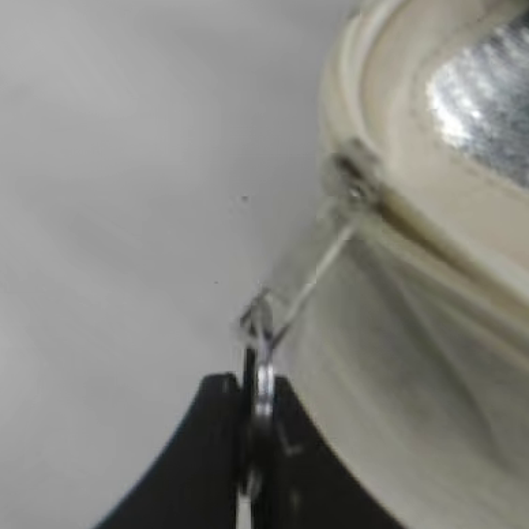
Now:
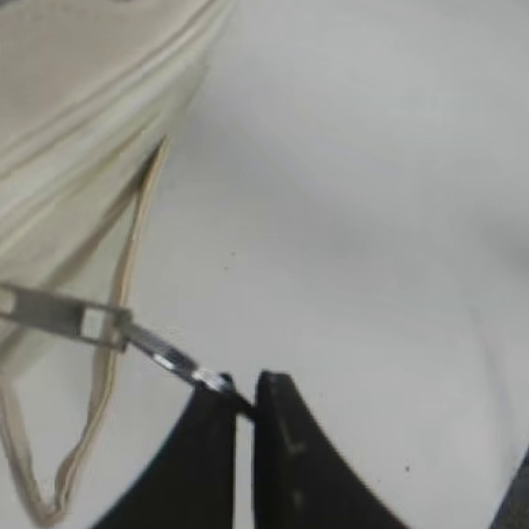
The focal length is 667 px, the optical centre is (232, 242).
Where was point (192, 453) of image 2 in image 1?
on the gripper
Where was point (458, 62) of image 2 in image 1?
out of view
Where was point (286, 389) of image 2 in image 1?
on the gripper
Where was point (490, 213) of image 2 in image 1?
out of view
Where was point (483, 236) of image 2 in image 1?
out of view
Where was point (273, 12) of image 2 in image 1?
out of view
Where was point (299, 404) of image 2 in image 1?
on the gripper
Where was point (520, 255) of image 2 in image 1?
out of view
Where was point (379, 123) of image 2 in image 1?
out of view
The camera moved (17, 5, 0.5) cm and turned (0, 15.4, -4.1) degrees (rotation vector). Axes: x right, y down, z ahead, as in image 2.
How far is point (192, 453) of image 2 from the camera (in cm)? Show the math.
Same point in image 1: it moves with the camera, so can't triangulate
Depth by eye ≈ 8.9 cm
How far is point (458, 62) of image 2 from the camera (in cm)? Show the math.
Same point in image 1: out of view, so can't triangulate
Depth by eye ≈ 30.0 cm
